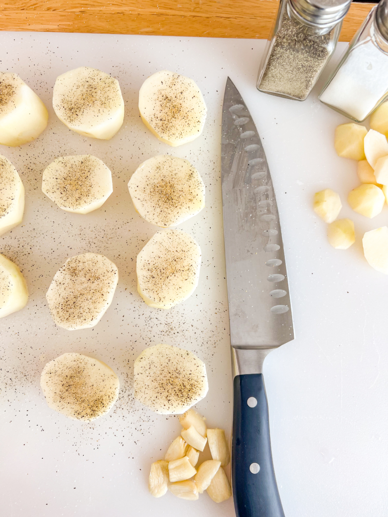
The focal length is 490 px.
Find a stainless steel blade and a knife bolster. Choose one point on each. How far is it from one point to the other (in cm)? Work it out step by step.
Stainless steel blade: at (252, 235), depth ≈ 35.8 cm
Knife bolster: at (248, 360), depth ≈ 34.9 cm
Offset across the image ≈ 9.0 cm
Depth offset = 35.8 - 34.9 = 0.9 cm
Straight-line distance = √(offset across the image² + depth offset²) = √(9.0² + 0.9²) = 9.0 cm
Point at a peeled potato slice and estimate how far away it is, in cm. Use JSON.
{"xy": [80, 386], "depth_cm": 34.4}
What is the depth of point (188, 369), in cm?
34.6
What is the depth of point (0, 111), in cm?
34.2
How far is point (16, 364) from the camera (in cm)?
35.9
